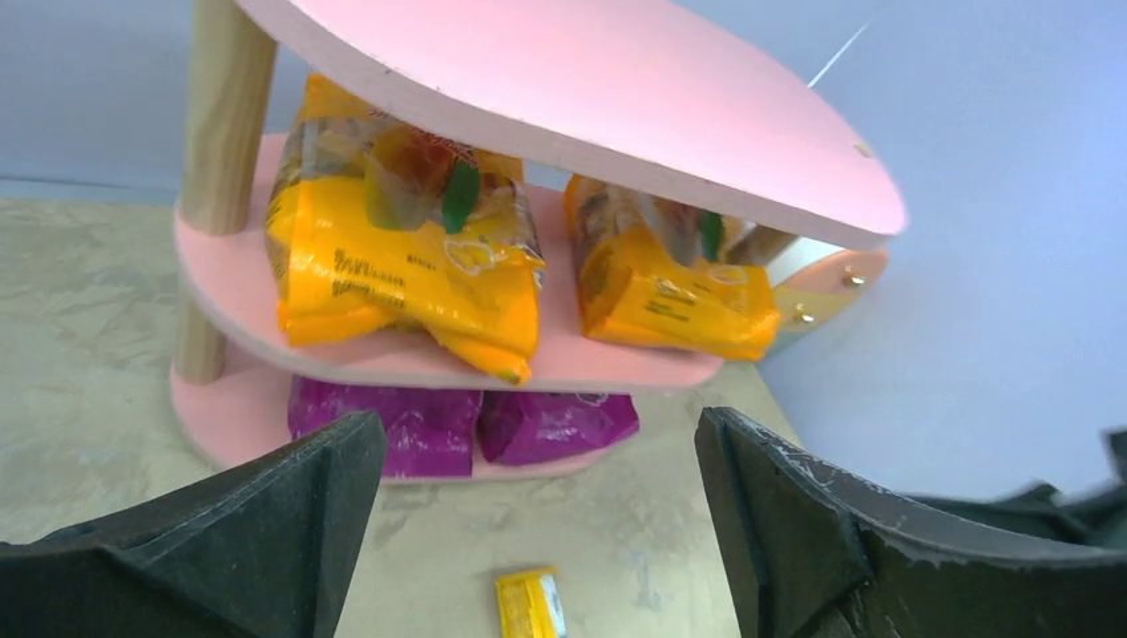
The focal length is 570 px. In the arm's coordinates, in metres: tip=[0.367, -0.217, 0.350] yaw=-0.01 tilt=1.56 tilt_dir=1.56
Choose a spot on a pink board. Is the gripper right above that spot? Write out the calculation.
Pink board: pixel (612, 89)
Where the gripper would land: below the picture
Offset right in the picture ≈ 0.014 m
Offset up in the picture ≈ 0.148 m
Picture right, in the arm's axes = (cos(yaw), sin(yaw)) = (cos(-0.01), sin(-0.01)) = (1.000, -0.010)
Picture up, in the arm's axes = (-sin(yaw), cos(yaw)) = (0.010, 1.000)
Move = offset right * picture right + offset up * picture up = 0.014 * (1.000, -0.010) + 0.148 * (0.010, 1.000) = (0.015, 0.148) m
Target = tip + move = (0.367, -0.217) + (0.015, 0.148) = (0.382, -0.069) m
Distance to move = sqrt(0.015^2 + 0.148^2) = 0.149 m
Lined up (within 0.02 m)? 0.149 >= 0.02, so no
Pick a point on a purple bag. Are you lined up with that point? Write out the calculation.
Purple bag: pixel (428, 418)
Where the gripper would land: below the picture
Offset right in the picture ≈ 0.027 m
Offset up in the picture ≈ 0.148 m
Picture right, in the arm's axes = (cos(yaw), sin(yaw)) = (cos(-0.01), sin(-0.01)) = (1.000, -0.010)
Picture up, in the arm's axes = (-sin(yaw), cos(yaw)) = (0.010, 1.000)
Move = offset right * picture right + offset up * picture up = 0.027 * (1.000, -0.010) + 0.148 * (0.010, 1.000) = (0.028, 0.148) m
Target = tip + move = (0.367, -0.217) + (0.028, 0.148) = (0.395, -0.069) m
Distance to move = sqrt(0.028^2 + 0.148^2) = 0.151 m
Lined up (within 0.02 m)? 0.151 >= 0.02, so no
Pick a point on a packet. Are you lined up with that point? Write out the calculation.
Packet: pixel (674, 289)
Where the gripper would land: below the picture
Offset right in the picture ≈ 0.123 m
Offset up in the picture ≈ 0.174 m
Picture right, in the arm's axes = (cos(yaw), sin(yaw)) = (cos(-0.01), sin(-0.01)) = (1.000, -0.010)
Picture up, in the arm's axes = (-sin(yaw), cos(yaw)) = (0.010, 1.000)
Move = offset right * picture right + offset up * picture up = 0.123 * (1.000, -0.010) + 0.174 * (0.010, 1.000) = (0.125, 0.173) m
Target = tip + move = (0.367, -0.217) + (0.125, 0.173) = (0.492, -0.044) m
Distance to move = sqrt(0.125^2 + 0.173^2) = 0.213 m
Lined up (within 0.02 m)? 0.213 >= 0.02, so no
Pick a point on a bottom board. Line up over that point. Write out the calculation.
Bottom board: pixel (233, 408)
Where the gripper would land: below the picture
Offset right in the picture ≈ -0.102 m
Offset up in the picture ≈ 0.145 m
Picture right, in the arm's axes = (cos(yaw), sin(yaw)) = (cos(-0.01), sin(-0.01)) = (1.000, -0.010)
Picture up, in the arm's axes = (-sin(yaw), cos(yaw)) = (0.010, 1.000)
Move = offset right * picture right + offset up * picture up = -0.102 * (1.000, -0.010) + 0.145 * (0.010, 1.000) = (-0.101, 0.146) m
Target = tip + move = (0.367, -0.217) + (-0.101, 0.146) = (0.266, -0.071) m
Distance to move = sqrt((-0.101)^2 + 0.146^2) = 0.178 m
Lined up already (within 0.02 m)? 0.178 >= 0.02, so no
